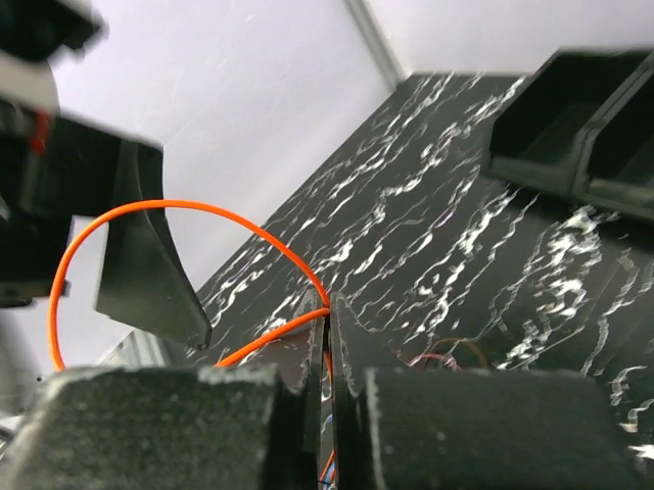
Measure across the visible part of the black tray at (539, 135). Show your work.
Physical size ≈ 18.0 cm
Opposite edges: (517, 182), (595, 51)
Apparent size = √((595 - 517)² + (182 - 51)²) = 152 px
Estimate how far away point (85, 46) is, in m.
0.195
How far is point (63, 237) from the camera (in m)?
0.210
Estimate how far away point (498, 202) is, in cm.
50.4
